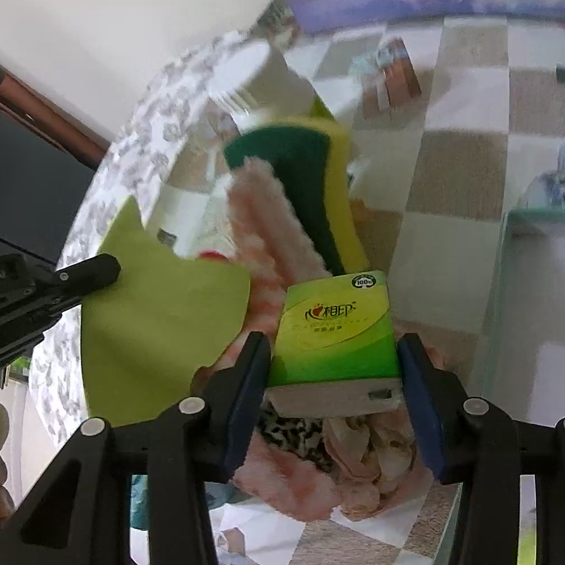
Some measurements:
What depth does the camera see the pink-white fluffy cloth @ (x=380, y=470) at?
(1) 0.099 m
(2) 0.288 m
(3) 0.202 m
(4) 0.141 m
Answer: (4) 0.141 m
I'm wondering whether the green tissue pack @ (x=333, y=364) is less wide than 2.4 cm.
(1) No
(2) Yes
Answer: (1) No
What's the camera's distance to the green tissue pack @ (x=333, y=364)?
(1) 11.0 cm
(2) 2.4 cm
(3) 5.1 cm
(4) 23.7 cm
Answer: (1) 11.0 cm
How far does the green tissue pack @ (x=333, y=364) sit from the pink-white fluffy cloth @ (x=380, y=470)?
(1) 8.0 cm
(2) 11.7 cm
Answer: (1) 8.0 cm
